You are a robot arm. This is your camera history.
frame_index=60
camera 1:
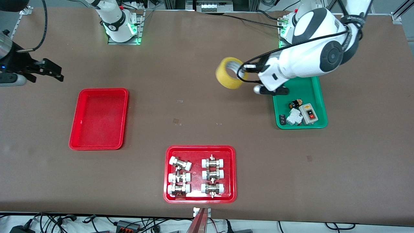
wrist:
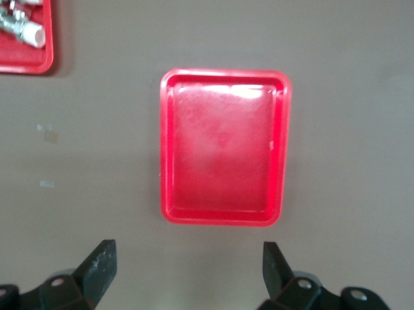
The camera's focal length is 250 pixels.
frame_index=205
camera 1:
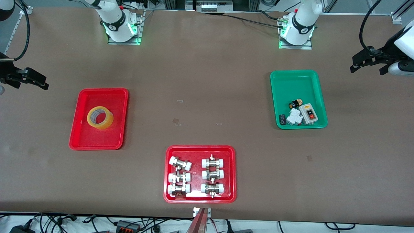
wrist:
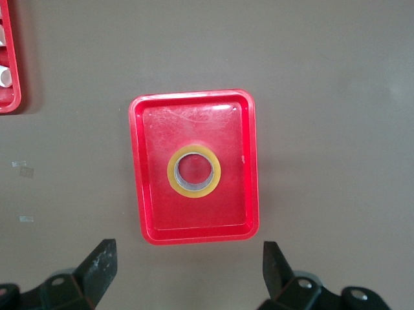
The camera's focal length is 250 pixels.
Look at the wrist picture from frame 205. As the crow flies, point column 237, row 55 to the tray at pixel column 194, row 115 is 16.2 cm.
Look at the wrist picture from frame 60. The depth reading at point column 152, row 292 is 62.8 cm.
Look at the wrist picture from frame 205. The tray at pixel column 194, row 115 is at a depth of 56.1 cm.
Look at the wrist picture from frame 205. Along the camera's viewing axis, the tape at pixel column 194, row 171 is 57.9 cm out.
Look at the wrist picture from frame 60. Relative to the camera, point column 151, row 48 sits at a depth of 53.0 cm.
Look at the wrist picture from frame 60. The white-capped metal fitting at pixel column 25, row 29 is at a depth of 48.7 cm.
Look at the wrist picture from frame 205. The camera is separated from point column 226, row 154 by 57.5 cm.
